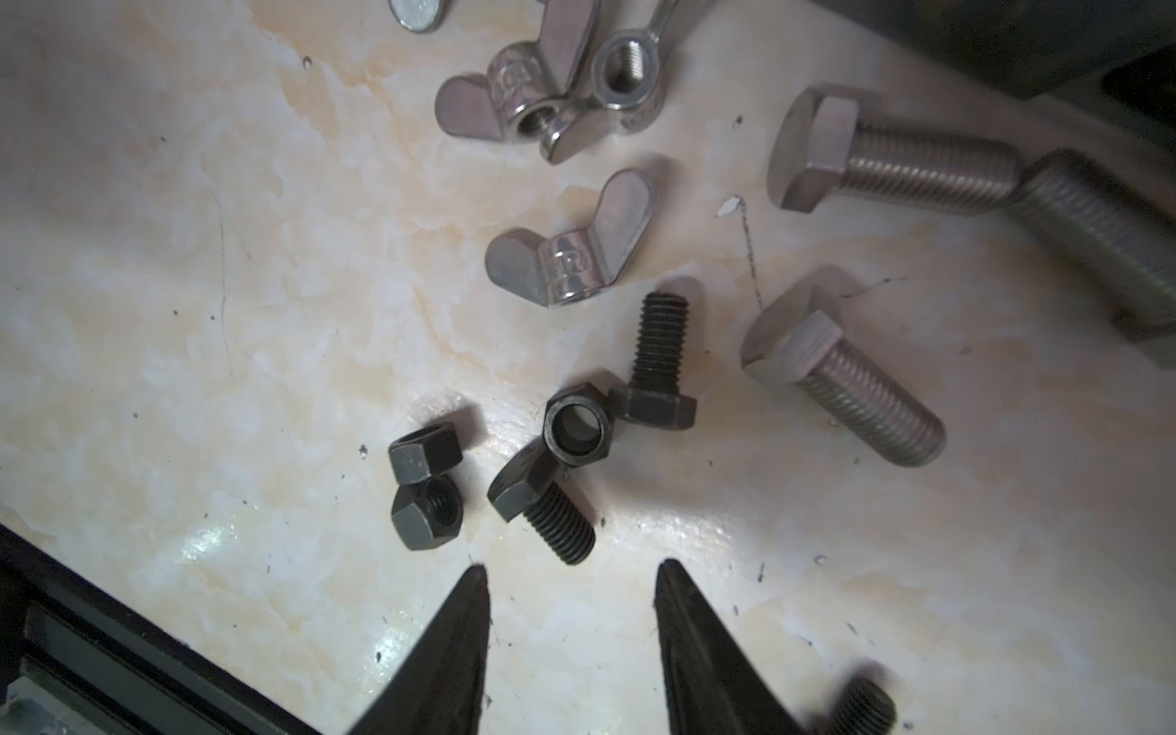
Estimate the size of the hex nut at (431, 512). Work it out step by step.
Actual size ≈ 2.2 cm
Opposite edges: (392, 523), (461, 505)
Apparent size = √((461 − 392)² + (523 − 505)²) = 71 px
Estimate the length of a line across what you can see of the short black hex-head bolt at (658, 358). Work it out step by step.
Actual size ≈ 3.4 cm
Opposite edges: (649, 426), (667, 293)
Apparent size = √((667 − 649)² + (426 − 293)²) = 134 px
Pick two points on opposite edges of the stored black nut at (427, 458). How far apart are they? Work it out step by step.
Actual size ≈ 1.4 cm
Opposite edges: (417, 431), (434, 475)
Apparent size = √((434 − 417)² + (475 − 431)²) = 47 px
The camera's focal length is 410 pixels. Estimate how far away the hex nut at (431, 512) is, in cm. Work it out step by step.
Distance from the camera = focal length × actual size / apparent size = 410 × 2.2 / 71 = 12.7 cm
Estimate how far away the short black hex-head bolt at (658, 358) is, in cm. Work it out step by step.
Distance from the camera = focal length × actual size / apparent size = 410 × 3.4 / 134 = 10.4 cm
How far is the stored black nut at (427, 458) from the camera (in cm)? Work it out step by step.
Distance from the camera = focal length × actual size / apparent size = 410 × 1.4 / 47 = 12.2 cm
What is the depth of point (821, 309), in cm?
9.8
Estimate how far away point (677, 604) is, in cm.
7.9
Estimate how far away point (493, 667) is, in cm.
14.9
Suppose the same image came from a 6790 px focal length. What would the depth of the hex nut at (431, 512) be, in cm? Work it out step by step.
Distance from the camera = focal length × actual size / apparent size = 6790 × 2.2 / 71 = 210.4 cm
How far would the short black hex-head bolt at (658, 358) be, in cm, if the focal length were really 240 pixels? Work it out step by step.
Distance from the camera = focal length × actual size / apparent size = 240 × 3.4 / 134 = 6.1 cm
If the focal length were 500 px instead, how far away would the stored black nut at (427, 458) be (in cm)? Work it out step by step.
Distance from the camera = focal length × actual size / apparent size = 500 × 1.4 / 47 = 14.9 cm
